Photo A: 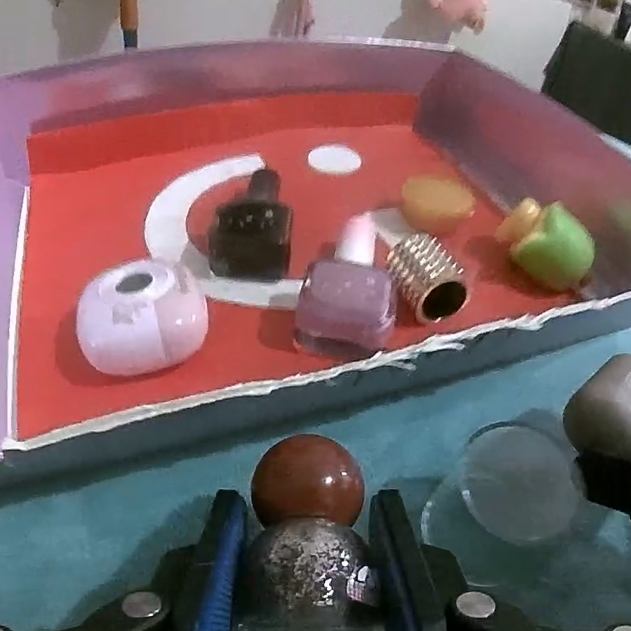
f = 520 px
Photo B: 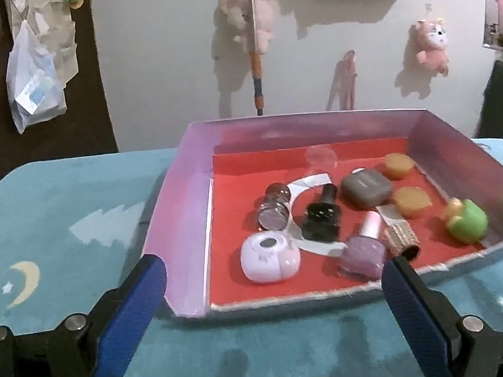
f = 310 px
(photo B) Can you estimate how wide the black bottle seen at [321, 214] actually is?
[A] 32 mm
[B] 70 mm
[A] 32 mm
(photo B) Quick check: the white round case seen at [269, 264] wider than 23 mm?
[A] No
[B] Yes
[B] Yes
